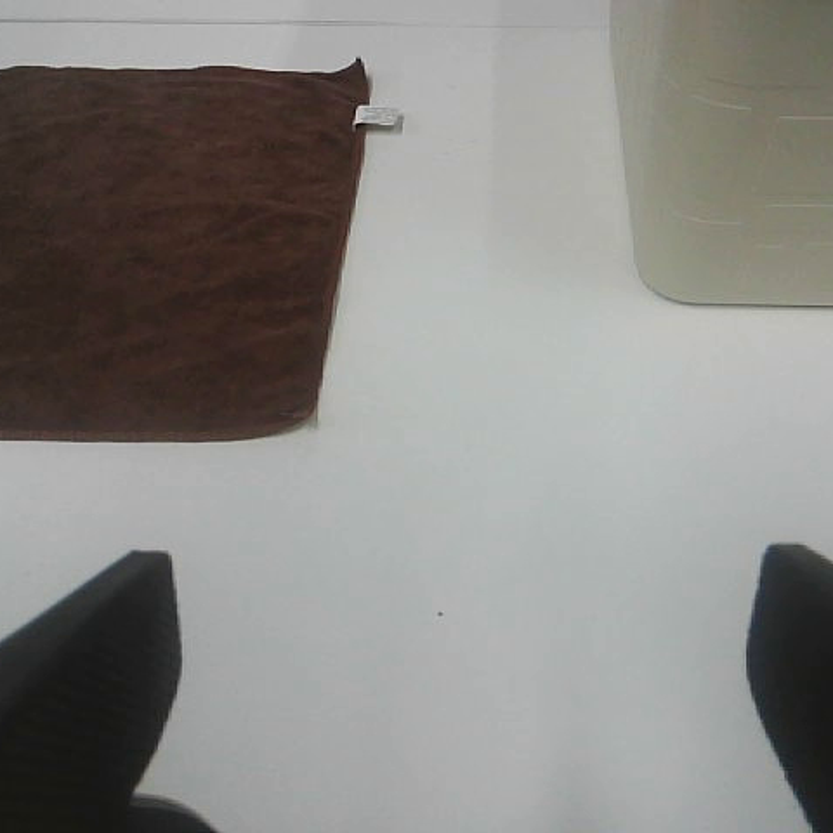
[request] I'm trying to aim at the beige bin near (816,157) — tell me the sideways and up/down shift. A rough figure will do.
[reply] 169 millimeters right; 28 millimeters up
[request] How far must I push the gripper forward so the fingertips line up with the beige bin near (816,157)? A rough figure will do.
[reply] 307 millimeters
